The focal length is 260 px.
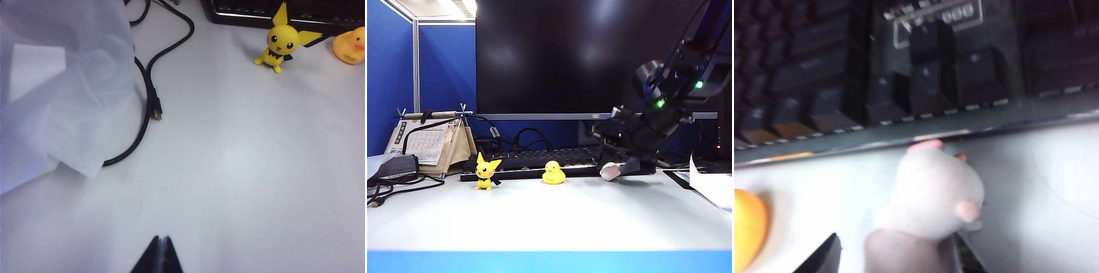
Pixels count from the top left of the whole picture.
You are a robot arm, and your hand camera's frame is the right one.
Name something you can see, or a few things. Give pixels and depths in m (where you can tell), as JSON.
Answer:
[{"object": "pale pink doll", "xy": [931, 198], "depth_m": 0.086}, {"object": "black keyboard", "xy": [905, 74]}]

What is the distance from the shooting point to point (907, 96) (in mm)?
104

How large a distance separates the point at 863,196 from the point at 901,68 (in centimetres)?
7.0

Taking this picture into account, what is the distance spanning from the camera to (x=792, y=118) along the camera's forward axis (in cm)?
11.8

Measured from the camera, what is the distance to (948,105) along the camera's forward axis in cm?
9.7

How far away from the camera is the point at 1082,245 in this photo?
0.095m

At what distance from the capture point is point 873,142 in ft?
0.382

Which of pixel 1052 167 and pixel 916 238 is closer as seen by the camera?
pixel 916 238

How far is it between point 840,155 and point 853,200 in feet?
0.101

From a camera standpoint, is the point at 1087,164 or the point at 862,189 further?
the point at 862,189

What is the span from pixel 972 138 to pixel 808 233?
4.09 inches

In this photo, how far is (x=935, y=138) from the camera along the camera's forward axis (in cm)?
10.7

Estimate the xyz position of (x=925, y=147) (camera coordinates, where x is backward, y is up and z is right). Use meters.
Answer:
(-0.096, -0.004, 0.002)

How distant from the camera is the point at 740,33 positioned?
0.162 metres

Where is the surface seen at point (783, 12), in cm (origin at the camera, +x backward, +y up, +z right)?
(-15.0, 7.1, -7.8)

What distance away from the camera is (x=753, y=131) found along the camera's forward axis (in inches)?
5.09

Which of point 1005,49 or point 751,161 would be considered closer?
point 1005,49
